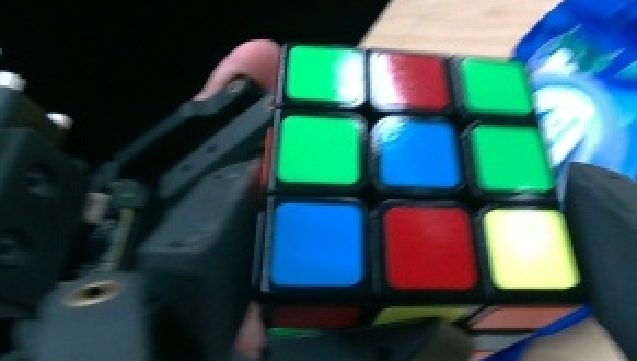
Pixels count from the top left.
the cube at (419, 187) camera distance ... 83 millimeters
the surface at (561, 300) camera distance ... 74 millimeters
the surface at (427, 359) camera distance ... 81 millimeters
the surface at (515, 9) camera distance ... 347 millimeters
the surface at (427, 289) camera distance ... 73 millimeters
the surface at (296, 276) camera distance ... 74 millimeters
